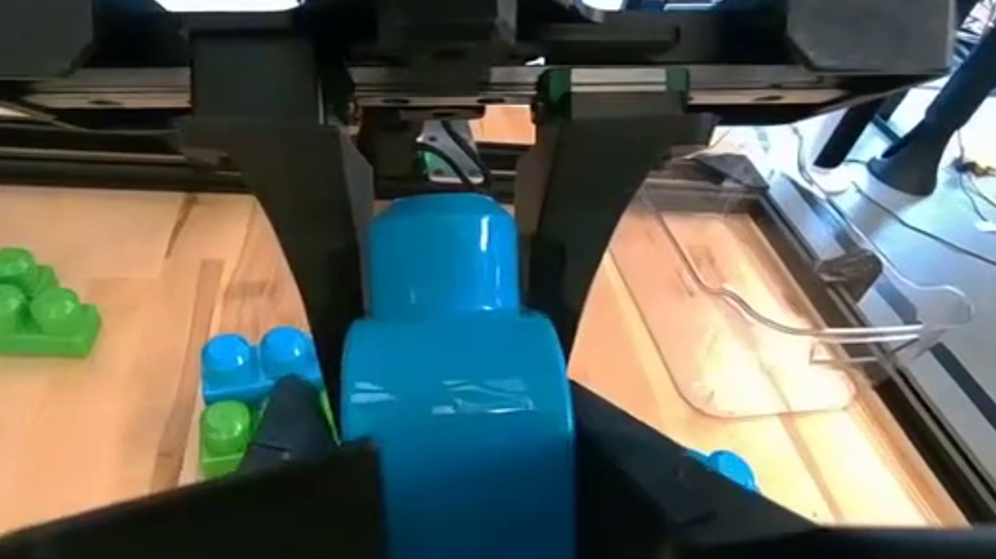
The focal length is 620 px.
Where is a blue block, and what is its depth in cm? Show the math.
Position in the image: (453, 378)
Endpoints: (342, 406), (567, 389)
Apparent size = sqrt((567 - 342)**2 + (406 - 389)**2) = 226 px
True size ~ 3.2 cm
Depth = focal length * true size / apparent size = 620 * 3.2 / 226 = 8.8 cm
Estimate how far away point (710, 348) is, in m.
0.482
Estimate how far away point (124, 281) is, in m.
0.446
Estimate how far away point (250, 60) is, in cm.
10.7
